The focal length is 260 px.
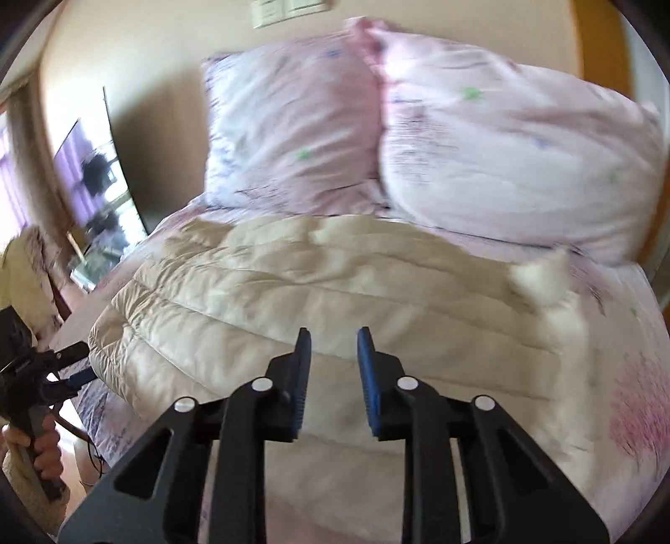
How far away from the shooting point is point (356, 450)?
127 millimetres

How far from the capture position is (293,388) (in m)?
0.078

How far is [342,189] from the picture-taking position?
42.4 cm

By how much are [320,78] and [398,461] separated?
51.9cm

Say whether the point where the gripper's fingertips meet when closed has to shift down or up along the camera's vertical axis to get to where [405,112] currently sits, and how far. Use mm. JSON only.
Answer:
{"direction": "up", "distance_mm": 266}

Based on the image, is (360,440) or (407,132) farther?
(407,132)

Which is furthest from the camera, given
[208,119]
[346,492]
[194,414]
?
[208,119]

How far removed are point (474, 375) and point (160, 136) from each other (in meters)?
1.008

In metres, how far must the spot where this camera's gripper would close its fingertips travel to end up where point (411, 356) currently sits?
0.049

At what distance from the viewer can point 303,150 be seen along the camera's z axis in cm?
42.9

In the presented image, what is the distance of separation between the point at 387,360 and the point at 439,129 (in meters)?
0.333

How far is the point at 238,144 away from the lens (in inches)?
17.94

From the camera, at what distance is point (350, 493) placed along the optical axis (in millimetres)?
106

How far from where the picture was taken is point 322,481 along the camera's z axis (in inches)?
4.47

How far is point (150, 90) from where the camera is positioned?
0.525 metres

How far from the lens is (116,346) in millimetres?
243

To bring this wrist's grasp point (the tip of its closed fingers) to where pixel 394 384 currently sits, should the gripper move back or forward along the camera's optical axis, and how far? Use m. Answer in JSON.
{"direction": "back", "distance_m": 0.052}

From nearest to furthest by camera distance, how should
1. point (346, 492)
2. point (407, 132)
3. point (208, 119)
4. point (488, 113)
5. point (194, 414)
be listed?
point (194, 414) < point (346, 492) < point (488, 113) < point (407, 132) < point (208, 119)

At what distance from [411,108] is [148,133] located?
2.913 feet

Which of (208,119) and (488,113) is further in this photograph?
(208,119)

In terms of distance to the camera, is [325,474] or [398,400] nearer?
[398,400]

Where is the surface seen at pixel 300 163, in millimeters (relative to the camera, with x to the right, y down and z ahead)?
(-58, -205, 436)

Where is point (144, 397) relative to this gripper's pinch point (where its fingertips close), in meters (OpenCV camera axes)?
(-0.192, 0.088, 0.059)

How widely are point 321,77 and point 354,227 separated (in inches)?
12.96

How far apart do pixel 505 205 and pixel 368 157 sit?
23.2 cm

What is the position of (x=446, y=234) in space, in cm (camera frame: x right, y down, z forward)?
(18.8, -6.8, 39.0)

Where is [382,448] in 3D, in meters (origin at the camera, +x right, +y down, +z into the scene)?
(0.030, 0.102, 0.126)
